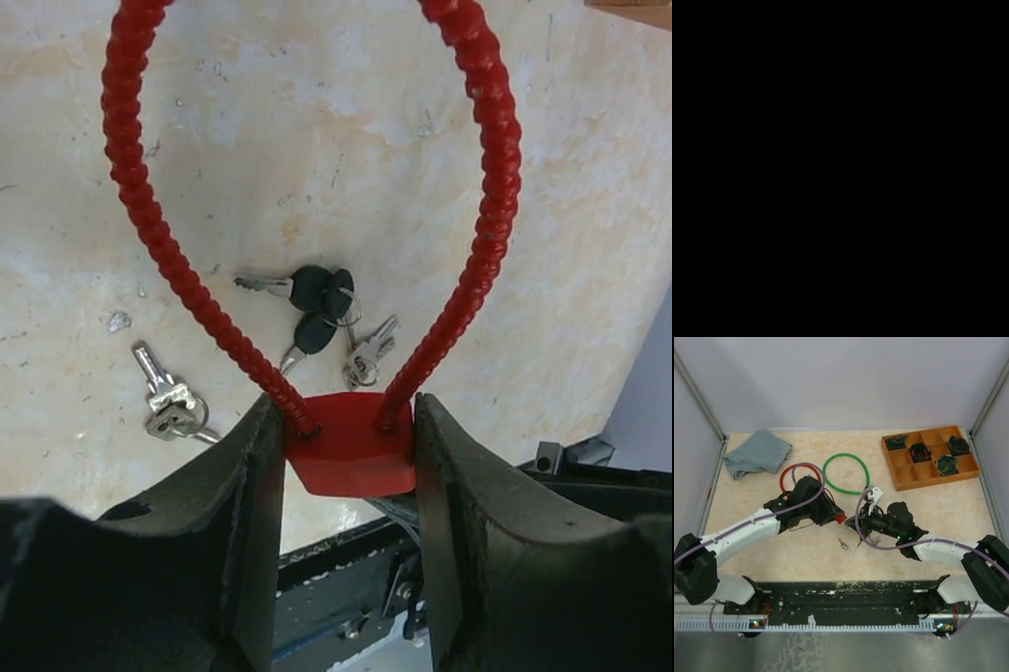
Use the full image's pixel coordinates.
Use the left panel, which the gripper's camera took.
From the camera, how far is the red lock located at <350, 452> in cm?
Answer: 13.7 centimetres
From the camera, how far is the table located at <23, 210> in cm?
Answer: 17.8 centimetres
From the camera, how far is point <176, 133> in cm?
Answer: 19.8 centimetres
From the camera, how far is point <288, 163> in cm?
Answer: 23.1 centimetres
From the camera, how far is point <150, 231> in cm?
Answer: 11.5 centimetres
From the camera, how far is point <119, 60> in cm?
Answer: 10.3 centimetres
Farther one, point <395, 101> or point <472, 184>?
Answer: point <472, 184>
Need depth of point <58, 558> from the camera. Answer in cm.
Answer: 3.9 centimetres
